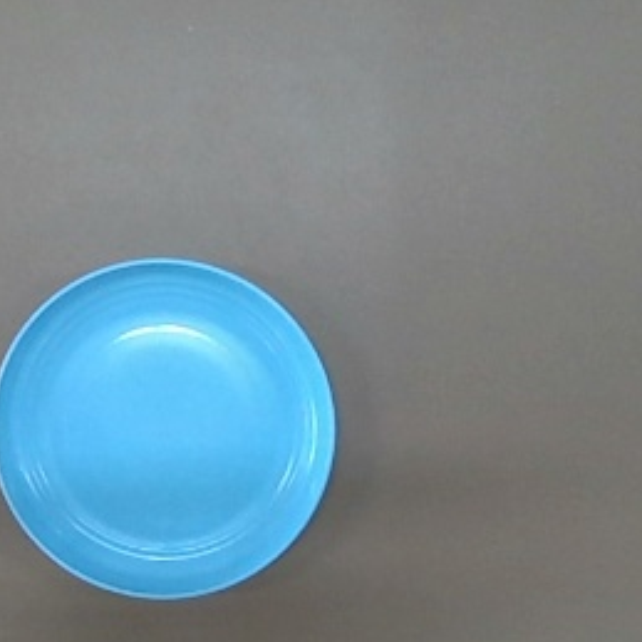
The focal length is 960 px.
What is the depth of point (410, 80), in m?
0.544
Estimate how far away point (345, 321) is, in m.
0.563
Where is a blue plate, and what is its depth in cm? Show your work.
Pixel: (164, 422)
Edges: (41, 307), (283, 549)
Size in the image = √((283 - 41)² + (549 - 307)²) = 342 px
True size ≈ 19.7 cm
Depth = focal length · true size / size in the image = 960 · 19.7 / 342 = 55.3 cm
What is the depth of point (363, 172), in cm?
55.1
